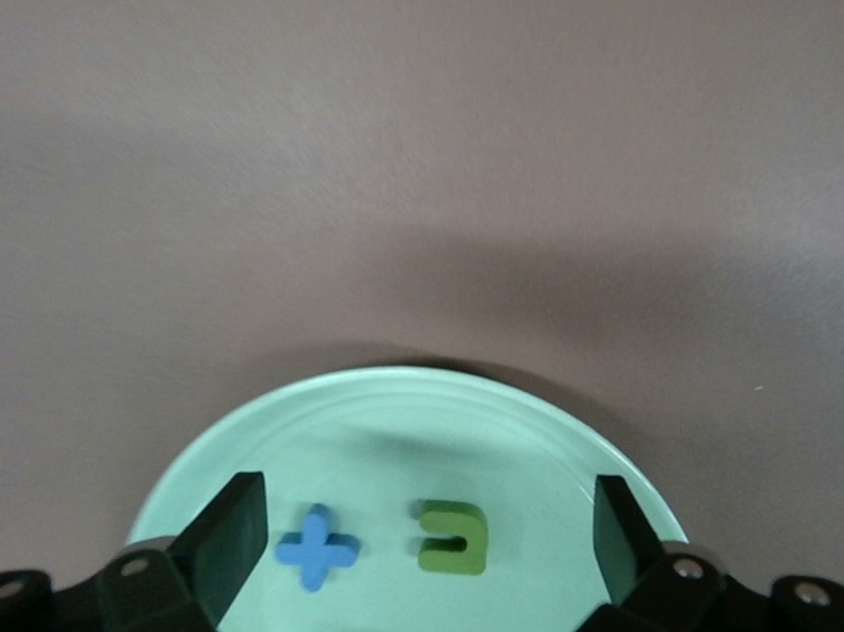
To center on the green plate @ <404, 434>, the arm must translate left.
